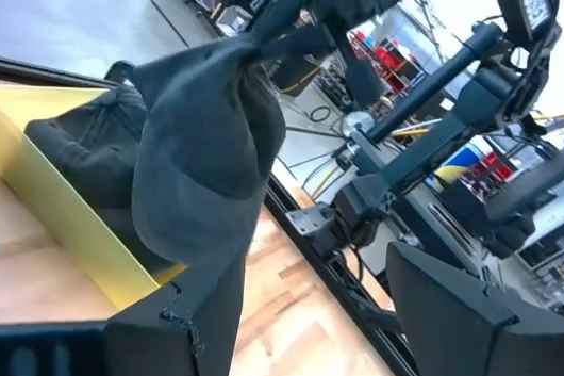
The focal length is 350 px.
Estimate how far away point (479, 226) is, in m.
1.028
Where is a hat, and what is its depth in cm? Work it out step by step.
Position in the image: (214, 132)
Edges: (138, 150), (277, 149)
Span in the image = √((277 − 138)² + (150 − 149)²) = 139 px
Actual span ≈ 12.5 cm
Distance from the camera = focal length × actual span / span in the image = 350 × 12.5 / 139 = 31.5 cm
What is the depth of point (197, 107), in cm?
28.4
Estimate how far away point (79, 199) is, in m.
0.295
